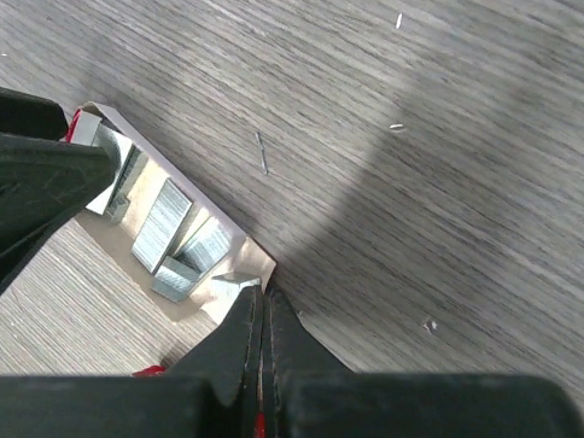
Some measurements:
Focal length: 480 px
Prompt: Check if pixel 284,221 is closer to camera than pixel 533,263.
Response: Nope

Prompt: how far away is pixel 284,221 from pixel 533,263
Response: It comes to 6.7 centimeters.

Prompt: Pixel 504,251 or pixel 171,256: which one is nearer the camera?
Response: Looks like pixel 504,251.

Prompt: camera to pixel 476,66 distance pls
Response: About 11.2 centimeters from the camera.

Prompt: how far away is pixel 412,340 from the camera in this shot
Response: 13.3 centimeters from the camera.

